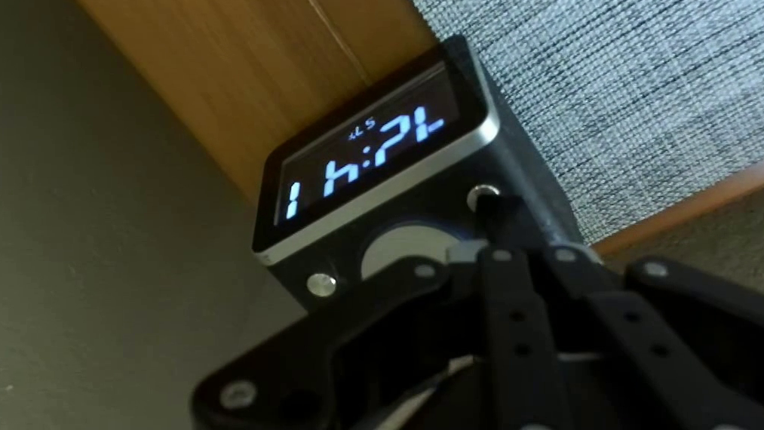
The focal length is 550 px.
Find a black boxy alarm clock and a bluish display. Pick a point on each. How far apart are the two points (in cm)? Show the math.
Black boxy alarm clock: at (378, 178), depth ≈ 18.6 cm
Bluish display: at (398, 123), depth ≈ 20.1 cm
Difference in the image plane ≈ 2.1 cm
Depth difference = 20.1 - 18.6 = 1.5 cm
Straight-line distance = √(difference in the image plane² + depth difference²) = √(2.1² + 1.5²) = 2.6 cm
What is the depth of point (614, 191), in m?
0.241
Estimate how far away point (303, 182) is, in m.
0.212
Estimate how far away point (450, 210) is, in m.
0.182
